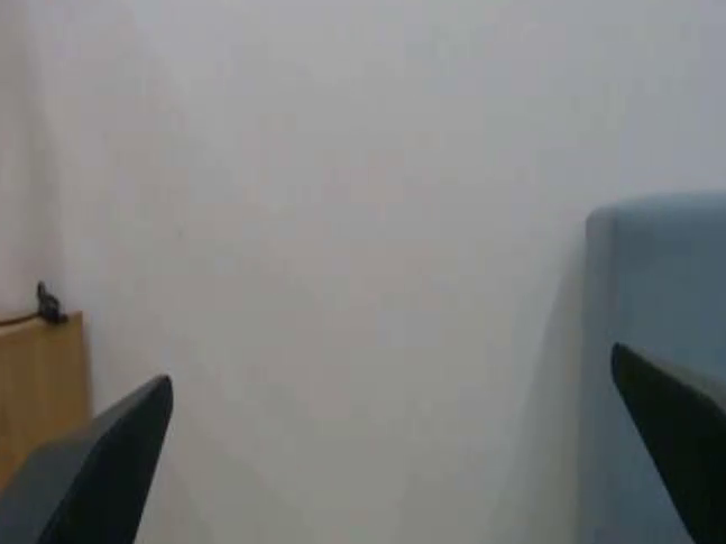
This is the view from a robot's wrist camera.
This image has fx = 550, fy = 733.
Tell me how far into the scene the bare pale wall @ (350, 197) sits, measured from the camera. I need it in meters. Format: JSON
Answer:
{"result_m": 0.877}
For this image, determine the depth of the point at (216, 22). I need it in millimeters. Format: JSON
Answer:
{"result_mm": 881}
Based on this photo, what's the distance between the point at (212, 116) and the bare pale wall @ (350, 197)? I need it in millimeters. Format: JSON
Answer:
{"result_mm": 243}
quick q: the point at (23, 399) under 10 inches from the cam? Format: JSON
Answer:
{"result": false}
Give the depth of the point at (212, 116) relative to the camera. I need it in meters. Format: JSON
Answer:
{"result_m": 0.891}
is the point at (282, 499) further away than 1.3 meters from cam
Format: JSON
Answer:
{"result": false}
